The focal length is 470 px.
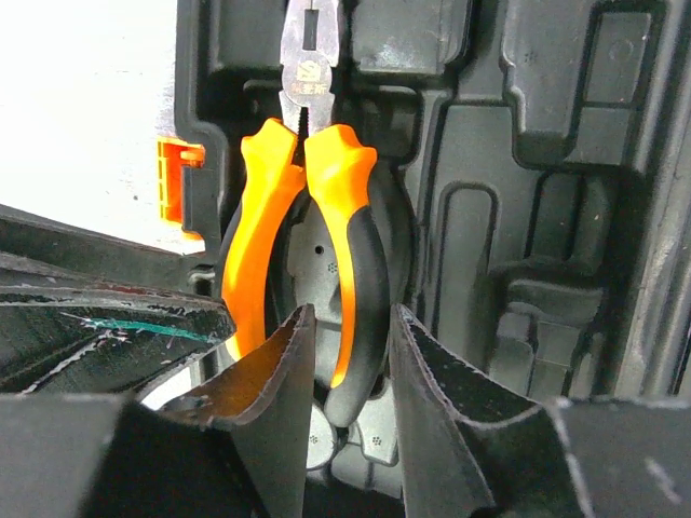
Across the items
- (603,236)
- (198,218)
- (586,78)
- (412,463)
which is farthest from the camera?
(198,218)

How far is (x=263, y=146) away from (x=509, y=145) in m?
0.074

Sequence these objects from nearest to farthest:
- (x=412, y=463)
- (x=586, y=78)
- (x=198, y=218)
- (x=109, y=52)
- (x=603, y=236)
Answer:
1. (x=412, y=463)
2. (x=586, y=78)
3. (x=603, y=236)
4. (x=198, y=218)
5. (x=109, y=52)

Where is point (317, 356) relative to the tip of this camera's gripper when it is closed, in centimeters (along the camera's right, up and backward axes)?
(-1.2, -1.8, -2.3)

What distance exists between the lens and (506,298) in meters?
0.141

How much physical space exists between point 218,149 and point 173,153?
3.6 cm

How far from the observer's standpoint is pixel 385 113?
5.89 inches

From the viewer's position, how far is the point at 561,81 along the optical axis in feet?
0.380

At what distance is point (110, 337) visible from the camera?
0.125 metres

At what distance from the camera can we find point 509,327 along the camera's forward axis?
0.138m

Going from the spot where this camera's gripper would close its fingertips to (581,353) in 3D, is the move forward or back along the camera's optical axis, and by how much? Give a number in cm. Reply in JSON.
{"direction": "back", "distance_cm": 1.9}

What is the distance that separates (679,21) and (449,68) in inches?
2.11

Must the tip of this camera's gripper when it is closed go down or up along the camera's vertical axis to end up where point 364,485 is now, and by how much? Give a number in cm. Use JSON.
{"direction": "down", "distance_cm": 7.3}

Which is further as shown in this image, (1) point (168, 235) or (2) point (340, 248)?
(1) point (168, 235)

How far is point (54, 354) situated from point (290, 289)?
0.076 meters

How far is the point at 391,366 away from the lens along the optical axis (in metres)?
0.137

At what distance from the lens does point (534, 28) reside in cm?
11.6

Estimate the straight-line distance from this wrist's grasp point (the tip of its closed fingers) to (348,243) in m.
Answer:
0.025

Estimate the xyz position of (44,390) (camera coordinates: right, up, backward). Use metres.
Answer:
(-0.076, -0.033, -0.118)

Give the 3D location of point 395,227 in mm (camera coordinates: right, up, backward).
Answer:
(16, 10, -151)

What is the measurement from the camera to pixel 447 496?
6.2 cm

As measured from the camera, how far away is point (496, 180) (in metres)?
0.145

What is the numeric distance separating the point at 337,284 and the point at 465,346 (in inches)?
1.89

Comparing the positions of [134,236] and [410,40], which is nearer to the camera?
[410,40]

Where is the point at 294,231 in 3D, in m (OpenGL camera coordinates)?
(-0.018, 0.010, -0.163)

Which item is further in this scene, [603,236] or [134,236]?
[134,236]

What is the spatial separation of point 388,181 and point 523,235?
46 mm
